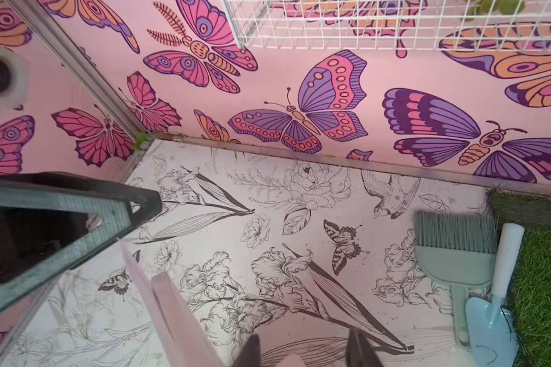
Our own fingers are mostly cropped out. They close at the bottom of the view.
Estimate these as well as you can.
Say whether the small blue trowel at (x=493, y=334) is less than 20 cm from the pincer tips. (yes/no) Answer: No.
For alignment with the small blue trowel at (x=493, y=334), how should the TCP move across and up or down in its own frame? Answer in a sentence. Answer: Move the gripper 25.1 cm right and 22.8 cm down.
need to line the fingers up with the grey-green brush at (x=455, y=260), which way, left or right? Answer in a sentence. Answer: The answer is right.
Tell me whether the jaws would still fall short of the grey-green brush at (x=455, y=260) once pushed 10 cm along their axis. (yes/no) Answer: Yes.
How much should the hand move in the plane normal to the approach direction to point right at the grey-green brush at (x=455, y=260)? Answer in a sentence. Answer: In the end effector's frame, pointing the fingers straight at the grey-green brush at (x=455, y=260) calls for a shift of 23.1 cm right and 18.1 cm down.
